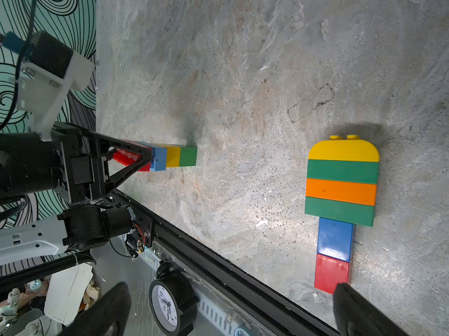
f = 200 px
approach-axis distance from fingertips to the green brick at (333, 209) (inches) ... 4.5
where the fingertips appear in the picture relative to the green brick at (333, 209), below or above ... below
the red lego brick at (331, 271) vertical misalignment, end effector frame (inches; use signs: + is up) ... -3.6
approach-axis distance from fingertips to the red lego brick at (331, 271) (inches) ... 3.7
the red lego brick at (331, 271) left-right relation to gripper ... right
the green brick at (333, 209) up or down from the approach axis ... down
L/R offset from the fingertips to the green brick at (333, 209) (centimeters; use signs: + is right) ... 10.7
